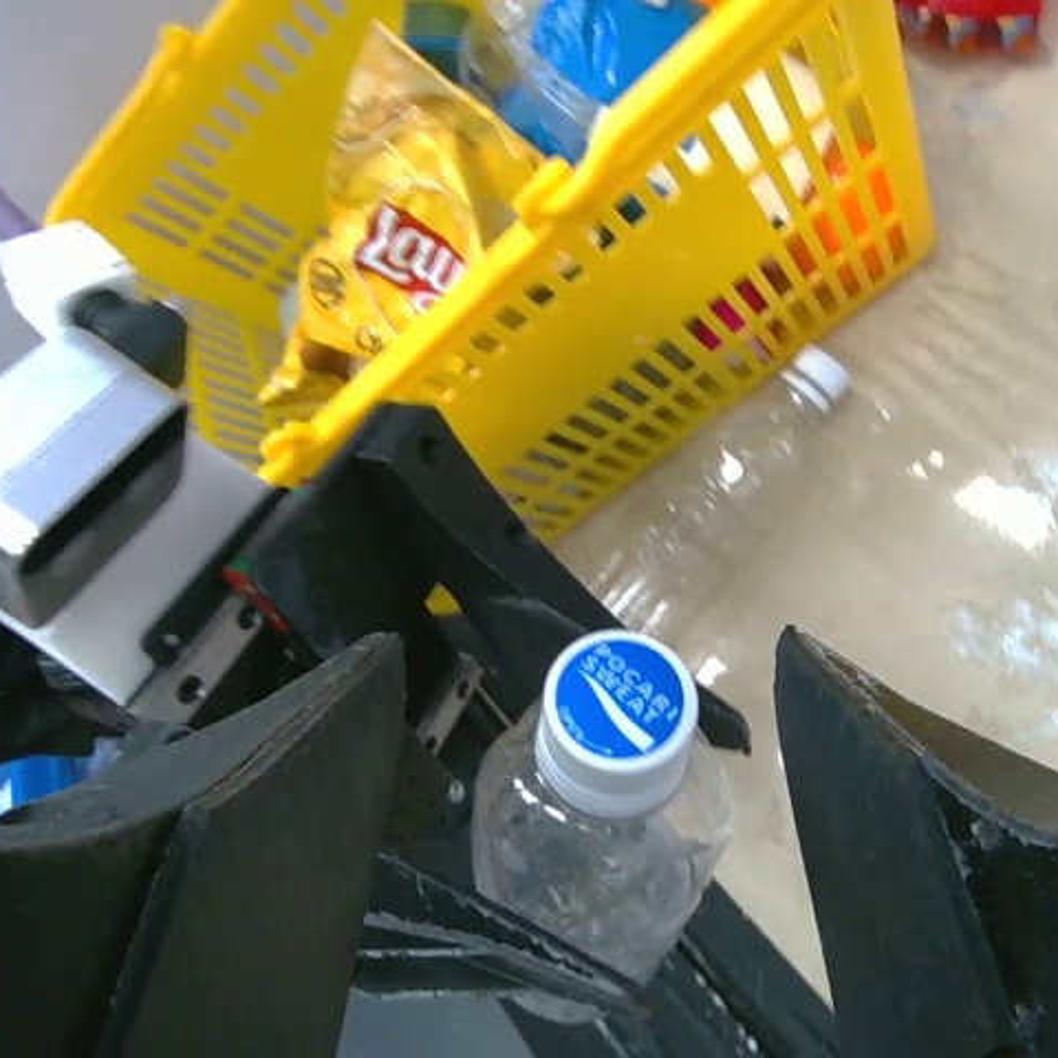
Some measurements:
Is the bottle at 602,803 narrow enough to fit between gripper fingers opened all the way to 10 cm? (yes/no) Yes.
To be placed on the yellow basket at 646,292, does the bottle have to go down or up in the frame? Up.
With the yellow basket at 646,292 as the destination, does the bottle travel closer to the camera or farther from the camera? Farther.
